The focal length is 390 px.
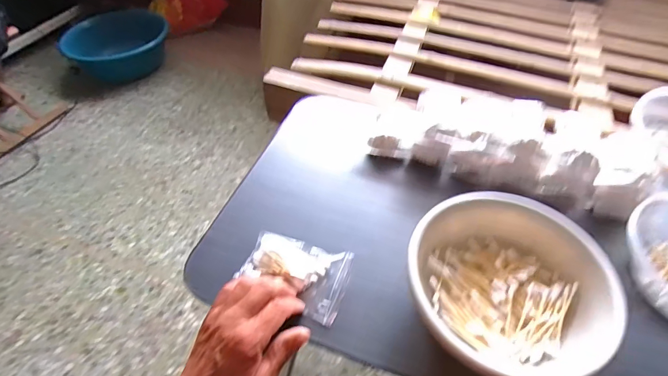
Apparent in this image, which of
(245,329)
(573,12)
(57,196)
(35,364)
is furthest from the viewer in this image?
(57,196)

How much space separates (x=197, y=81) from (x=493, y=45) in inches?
44.66

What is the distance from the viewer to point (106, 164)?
4.030 ft

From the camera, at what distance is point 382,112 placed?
567 mm

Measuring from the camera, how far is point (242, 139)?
1.31m

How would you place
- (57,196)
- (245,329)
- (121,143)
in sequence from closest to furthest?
1. (245,329)
2. (57,196)
3. (121,143)

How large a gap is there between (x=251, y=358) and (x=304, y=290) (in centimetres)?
10.0

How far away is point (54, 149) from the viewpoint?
123.9 cm

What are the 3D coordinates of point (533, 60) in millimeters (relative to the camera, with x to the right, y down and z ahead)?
(426, -273, 825)

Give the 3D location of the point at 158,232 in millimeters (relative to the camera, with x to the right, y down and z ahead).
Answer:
(-486, 122, 1065)

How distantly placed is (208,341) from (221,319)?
21 mm

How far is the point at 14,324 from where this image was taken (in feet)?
2.89

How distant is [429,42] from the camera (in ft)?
2.78

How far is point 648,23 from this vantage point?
897 millimetres

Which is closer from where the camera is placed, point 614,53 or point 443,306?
point 443,306

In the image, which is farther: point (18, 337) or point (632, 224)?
point (18, 337)

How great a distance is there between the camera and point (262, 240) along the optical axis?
45.1 centimetres

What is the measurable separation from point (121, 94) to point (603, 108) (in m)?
1.51

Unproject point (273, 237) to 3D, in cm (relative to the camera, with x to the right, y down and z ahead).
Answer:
(-7.2, 5.9, 45.5)

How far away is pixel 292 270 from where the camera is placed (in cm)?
42.6

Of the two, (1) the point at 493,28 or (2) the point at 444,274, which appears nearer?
(2) the point at 444,274

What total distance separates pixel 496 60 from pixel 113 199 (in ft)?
3.60

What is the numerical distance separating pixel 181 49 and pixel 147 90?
281 millimetres
